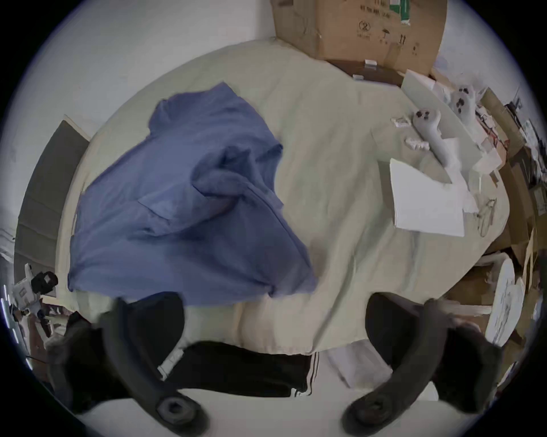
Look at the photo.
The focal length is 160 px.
In this image, the depth of pixel x=184, y=186 is roughly 19.0 cm.
Between pixel x=187, y=220 and pixel x=355, y=312, the one that lies farther from the camera is pixel x=187, y=220.
The camera sees pixel x=389, y=273 at a depth of 13.8 cm.
In this image, the depth of pixel x=212, y=244 is roughly 17.4 cm.
The distance from the camera to pixel x=295, y=147 is 20.2 cm.
Pixel x=240, y=280 is at a depth of 15.9 cm.
